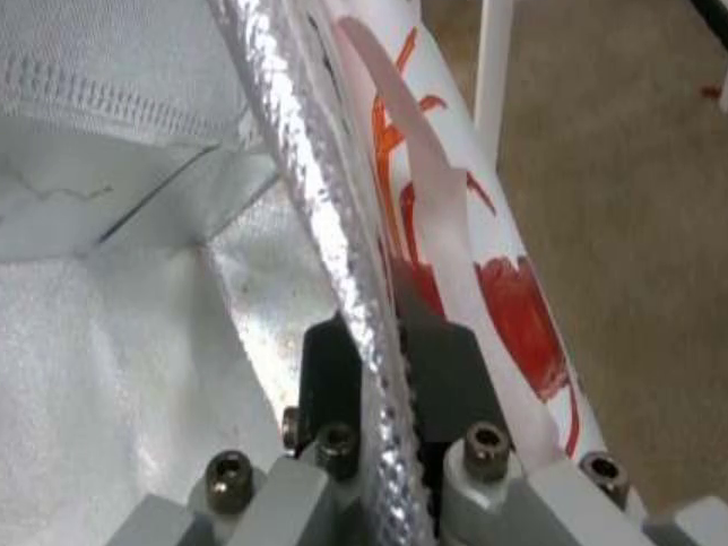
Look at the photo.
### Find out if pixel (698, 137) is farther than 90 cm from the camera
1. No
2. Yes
2

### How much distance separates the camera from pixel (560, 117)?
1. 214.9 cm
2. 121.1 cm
2

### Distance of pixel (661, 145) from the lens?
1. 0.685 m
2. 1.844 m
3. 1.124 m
3

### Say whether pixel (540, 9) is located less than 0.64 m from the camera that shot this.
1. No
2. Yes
1

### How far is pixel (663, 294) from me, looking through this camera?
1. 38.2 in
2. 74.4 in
1

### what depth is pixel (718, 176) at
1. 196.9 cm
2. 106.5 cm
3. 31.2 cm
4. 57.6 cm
2

